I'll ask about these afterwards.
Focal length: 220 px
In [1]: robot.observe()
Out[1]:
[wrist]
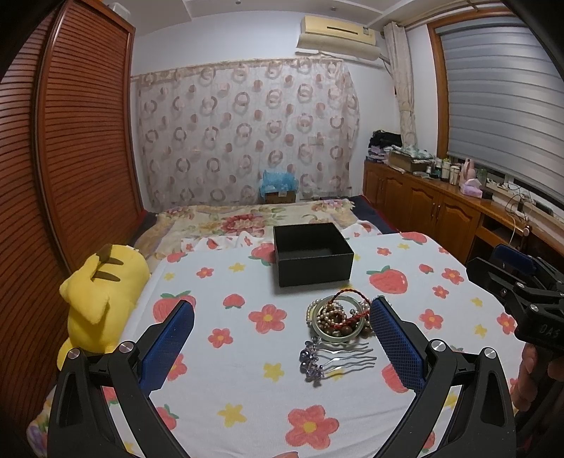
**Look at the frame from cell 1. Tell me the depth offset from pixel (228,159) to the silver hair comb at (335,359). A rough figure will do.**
about -180 cm

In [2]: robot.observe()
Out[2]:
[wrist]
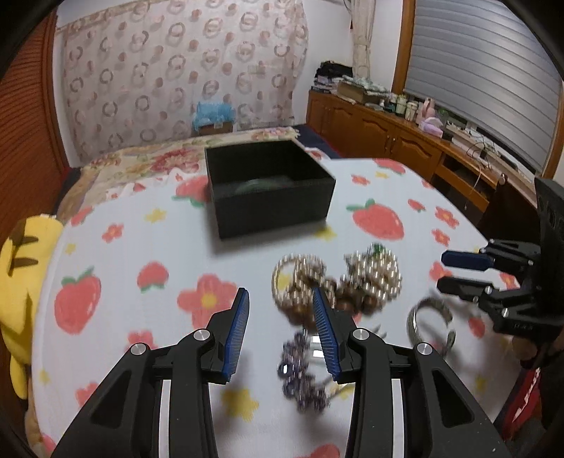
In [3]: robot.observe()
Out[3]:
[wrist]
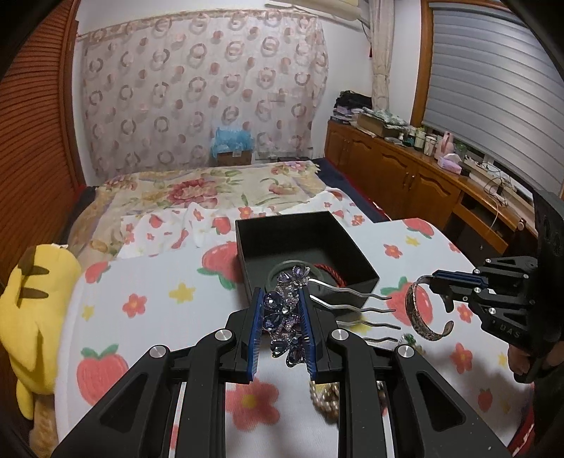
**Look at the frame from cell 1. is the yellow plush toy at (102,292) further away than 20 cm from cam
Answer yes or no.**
yes

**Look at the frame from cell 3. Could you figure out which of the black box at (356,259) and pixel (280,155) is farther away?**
pixel (280,155)

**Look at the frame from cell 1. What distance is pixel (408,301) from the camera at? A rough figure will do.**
about 31 cm

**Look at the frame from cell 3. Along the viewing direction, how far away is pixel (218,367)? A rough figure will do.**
about 7 cm

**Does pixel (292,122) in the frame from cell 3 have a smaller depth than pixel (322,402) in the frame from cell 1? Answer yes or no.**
no

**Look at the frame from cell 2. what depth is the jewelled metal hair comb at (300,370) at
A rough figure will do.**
about 13 cm

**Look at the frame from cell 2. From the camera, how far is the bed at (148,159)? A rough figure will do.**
about 99 cm

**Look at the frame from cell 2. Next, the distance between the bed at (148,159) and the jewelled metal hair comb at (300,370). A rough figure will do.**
about 127 cm

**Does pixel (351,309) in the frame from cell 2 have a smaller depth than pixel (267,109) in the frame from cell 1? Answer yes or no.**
yes

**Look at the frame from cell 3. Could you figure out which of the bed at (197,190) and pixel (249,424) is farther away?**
the bed at (197,190)

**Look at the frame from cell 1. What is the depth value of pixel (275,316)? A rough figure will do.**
about 31 cm

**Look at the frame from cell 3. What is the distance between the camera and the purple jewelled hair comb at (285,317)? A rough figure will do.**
about 12 cm

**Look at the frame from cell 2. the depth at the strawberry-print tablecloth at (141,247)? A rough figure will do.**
about 21 cm

